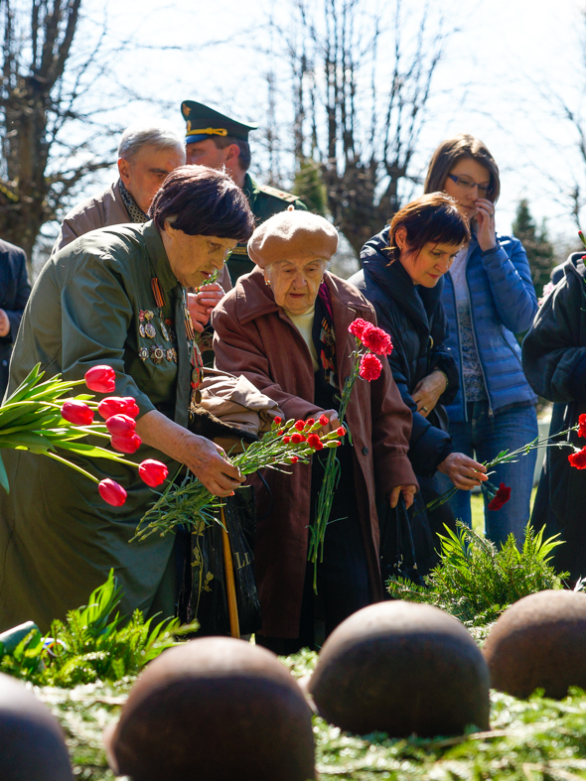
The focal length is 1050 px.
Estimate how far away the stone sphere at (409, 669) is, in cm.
181.2
